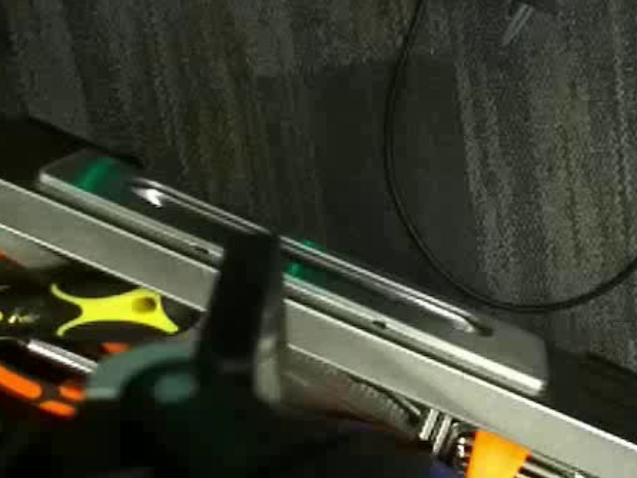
[request] distance from the spot at (19, 381) to the spot at (307, 349) in centimeters? A rough figure will do.
[reply] 14 centimeters
[request] How much distance lies between the spot at (45, 163) and the spot at (20, 387), point to point in centimeters? A rough figure will do.
[reply] 10 centimeters
[request] What is the depth value of the spot at (19, 381) in centimeters? A rough figure will do.
[reply] 46 centimeters
[request] Along the optical axis, what's the offset from the spot at (319, 468) to the spot at (307, 349) in centimeters? A rough figure will do.
[reply] 30 centimeters
[request] How far back from the lens is the spot at (45, 163) in centimeters? A rough figure will do.
[reply] 42 centimeters
[request] Please tell me the depth of the spot at (20, 387) as seen from the camera. (in centimeters) A rough figure will do.
[reply] 46 centimeters
